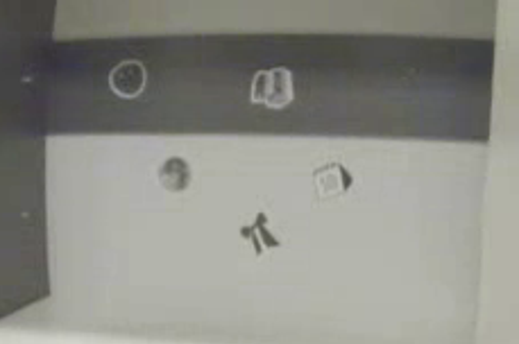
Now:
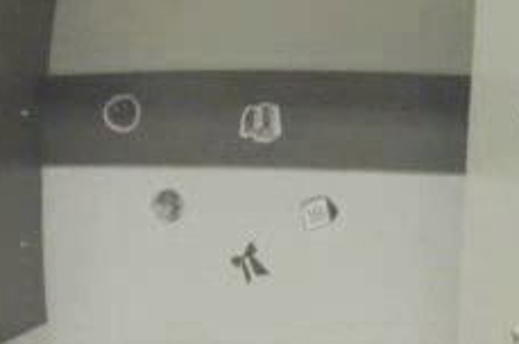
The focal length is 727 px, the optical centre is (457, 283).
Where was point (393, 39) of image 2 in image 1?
[411, 2]
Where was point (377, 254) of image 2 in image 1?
[393, 226]
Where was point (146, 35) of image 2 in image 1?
out of view
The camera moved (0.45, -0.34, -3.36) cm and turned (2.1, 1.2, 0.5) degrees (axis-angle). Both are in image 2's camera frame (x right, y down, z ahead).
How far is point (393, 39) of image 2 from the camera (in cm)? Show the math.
In image 1: (411, 2)
Lens distortion: too large to triangulate
Depth ~ 71.3 cm
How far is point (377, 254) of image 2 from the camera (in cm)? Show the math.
In image 1: (393, 226)
Lens distortion: too large to triangulate
Depth ~ 76.3 cm
